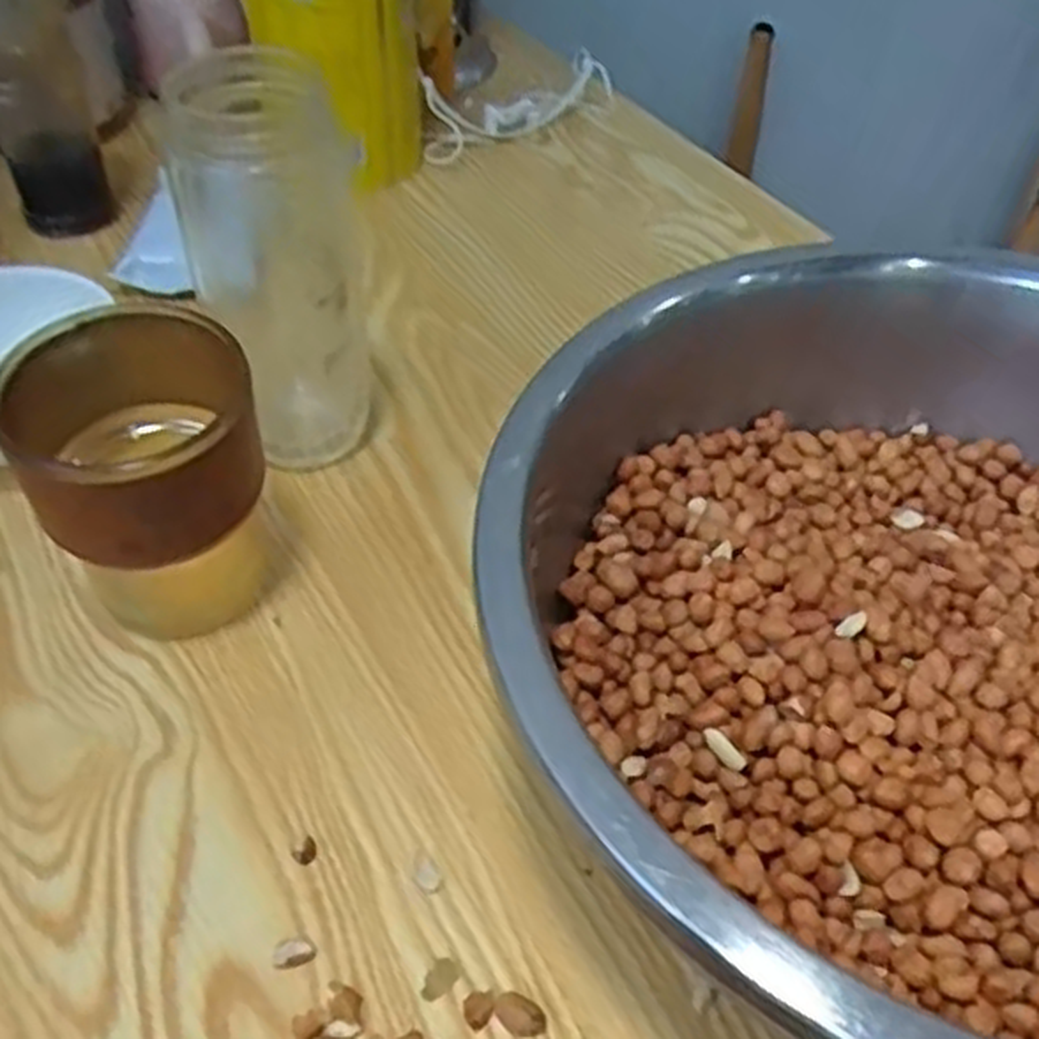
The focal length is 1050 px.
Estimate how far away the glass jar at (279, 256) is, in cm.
45.3
